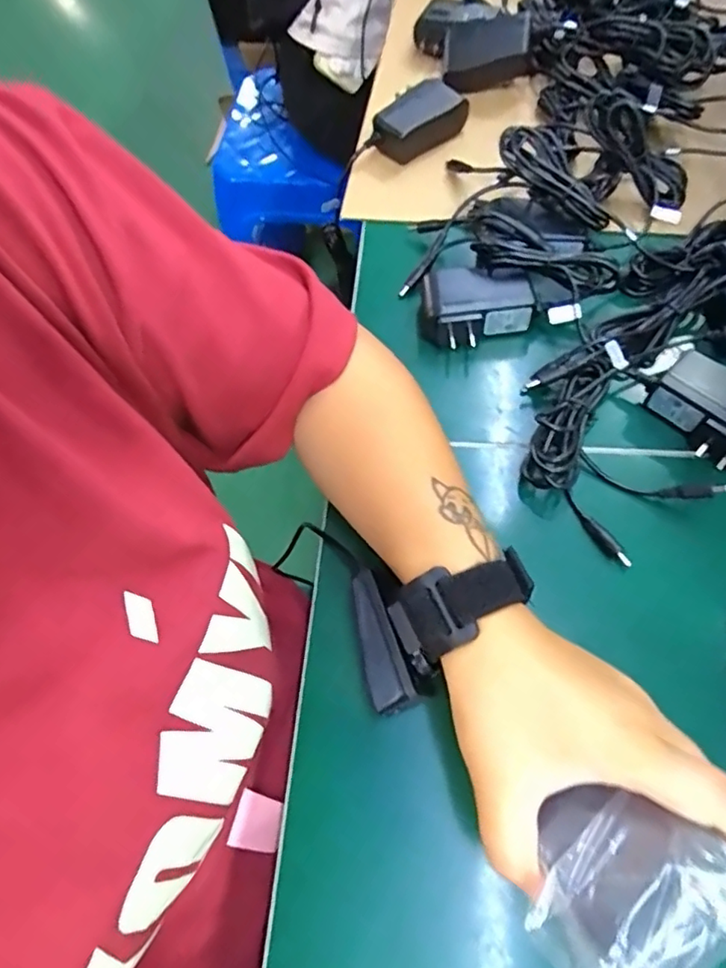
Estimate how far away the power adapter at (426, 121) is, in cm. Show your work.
Endpoints: (375, 146), (463, 95)
True span ~ 8.3 cm
Span in the image = sqrt((463 - 375)**2 + (146 - 95)**2) = 102 px
Focal length ~ 580 px
Distance from the camera = focal length * true span / span in the image = 580 * 8.3 / 102 = 47.2 cm
